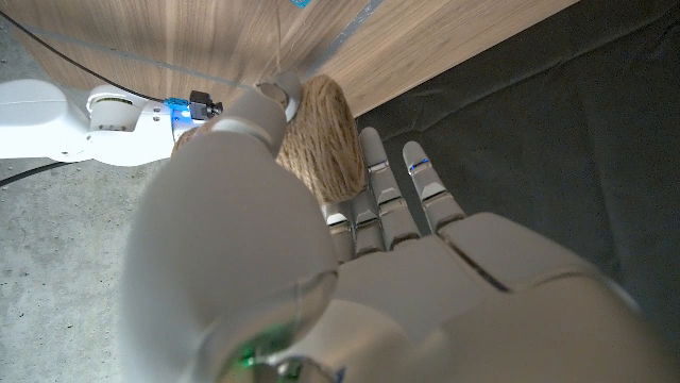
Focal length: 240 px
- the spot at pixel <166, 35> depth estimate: 41cm
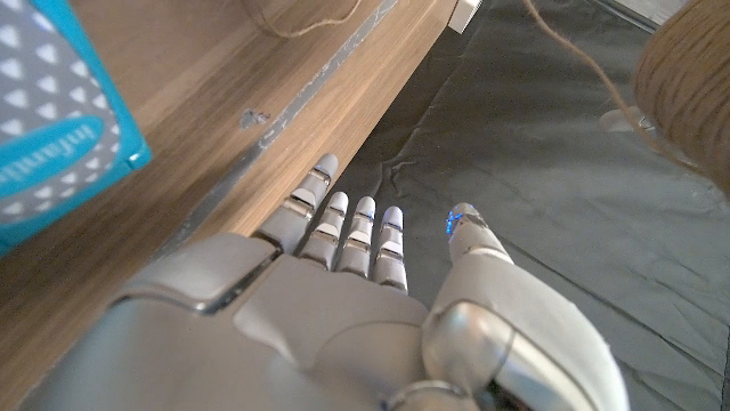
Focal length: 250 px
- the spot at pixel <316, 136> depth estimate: 29cm
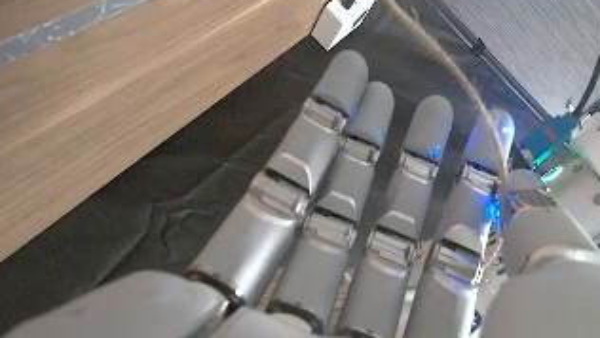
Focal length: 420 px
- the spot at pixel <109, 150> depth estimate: 53cm
